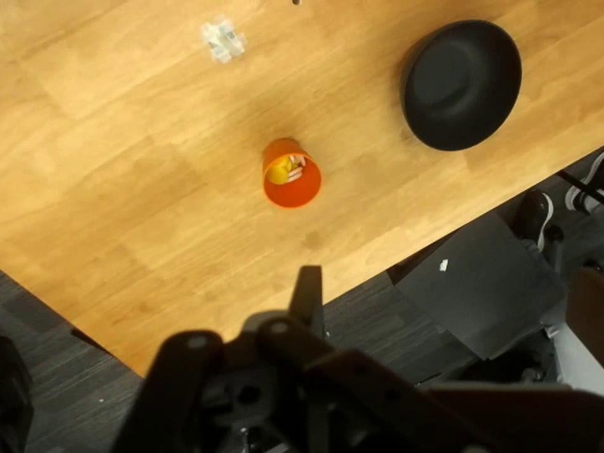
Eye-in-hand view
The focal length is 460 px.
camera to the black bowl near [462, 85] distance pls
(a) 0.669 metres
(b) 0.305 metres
(a)
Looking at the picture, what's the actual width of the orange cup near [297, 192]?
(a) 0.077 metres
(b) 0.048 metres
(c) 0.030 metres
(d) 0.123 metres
(a)
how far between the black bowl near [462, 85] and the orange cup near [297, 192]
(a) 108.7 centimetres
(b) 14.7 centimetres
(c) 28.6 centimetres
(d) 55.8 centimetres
(c)
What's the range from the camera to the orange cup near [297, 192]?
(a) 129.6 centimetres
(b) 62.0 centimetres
(b)
